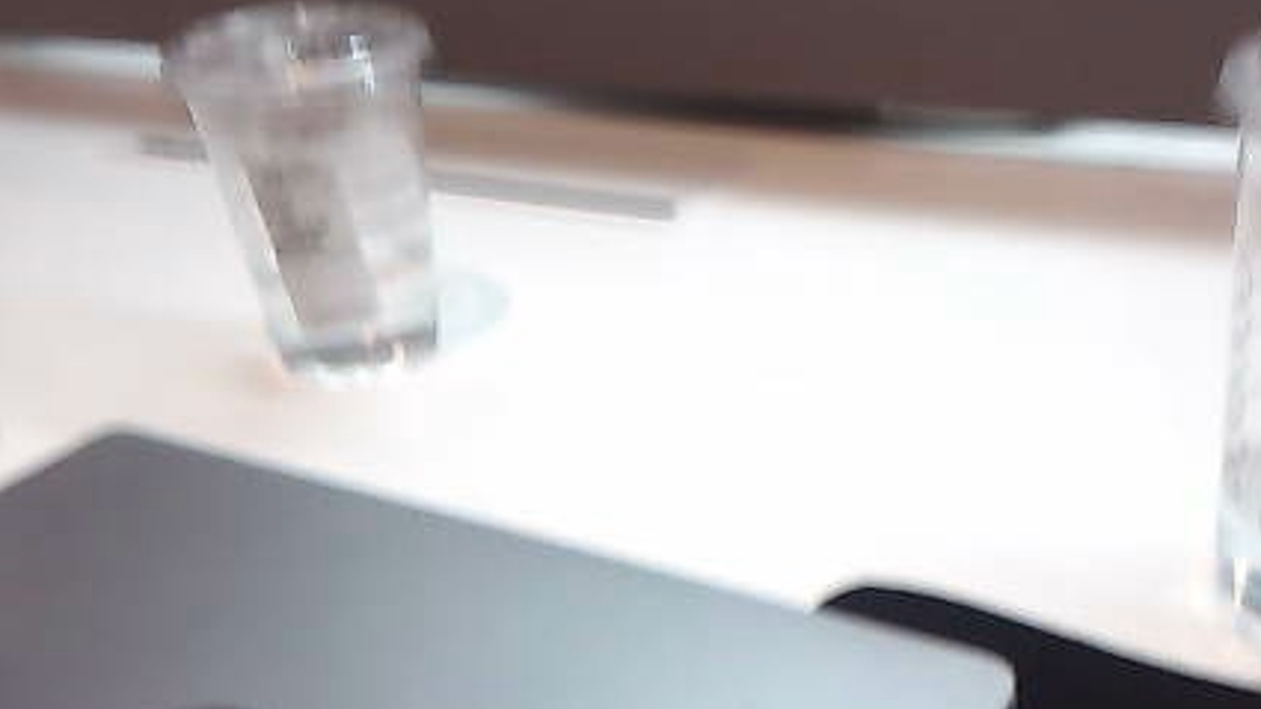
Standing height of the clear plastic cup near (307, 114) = 12.8cm.
